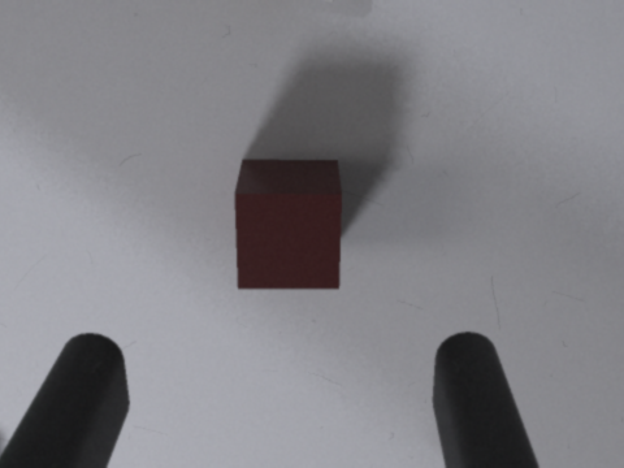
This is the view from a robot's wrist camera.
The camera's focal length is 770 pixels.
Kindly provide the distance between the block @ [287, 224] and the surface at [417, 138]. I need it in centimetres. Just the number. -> 5.1
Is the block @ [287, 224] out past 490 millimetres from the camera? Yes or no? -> No.
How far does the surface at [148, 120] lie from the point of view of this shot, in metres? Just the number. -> 0.231
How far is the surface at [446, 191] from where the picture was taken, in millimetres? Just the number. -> 241
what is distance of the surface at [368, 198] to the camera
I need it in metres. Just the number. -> 0.242
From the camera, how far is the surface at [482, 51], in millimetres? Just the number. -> 224
